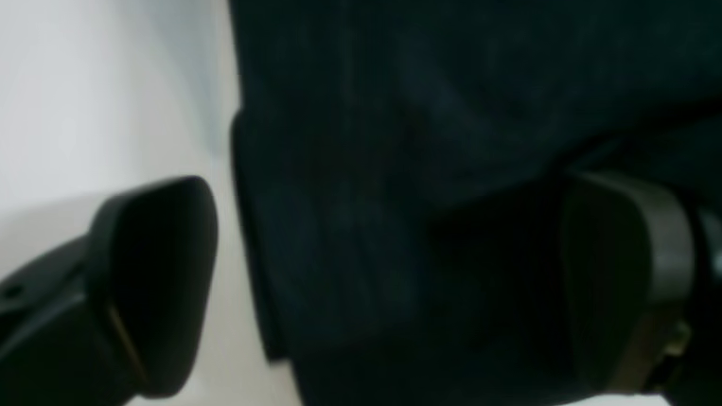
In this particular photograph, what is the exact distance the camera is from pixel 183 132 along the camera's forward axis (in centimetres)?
13.0

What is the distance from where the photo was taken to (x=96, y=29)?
5.18 inches

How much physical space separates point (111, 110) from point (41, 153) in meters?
0.03

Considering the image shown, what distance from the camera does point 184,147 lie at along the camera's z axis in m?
0.13

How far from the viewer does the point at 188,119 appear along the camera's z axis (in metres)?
0.13

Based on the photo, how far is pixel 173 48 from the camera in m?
0.13

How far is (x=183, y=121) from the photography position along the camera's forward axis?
13.0 cm

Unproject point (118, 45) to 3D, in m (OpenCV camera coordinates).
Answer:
(-0.058, -0.037, 0.131)

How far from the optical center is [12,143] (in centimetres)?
14.3

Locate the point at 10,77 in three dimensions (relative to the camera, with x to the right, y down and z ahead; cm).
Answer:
(-8.9, -3.2, 14.0)

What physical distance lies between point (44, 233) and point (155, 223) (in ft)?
0.27

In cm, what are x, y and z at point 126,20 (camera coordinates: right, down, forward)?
(-5.5, -4.3, 12.9)

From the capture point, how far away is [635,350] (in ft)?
0.23

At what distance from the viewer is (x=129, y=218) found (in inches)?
3.06
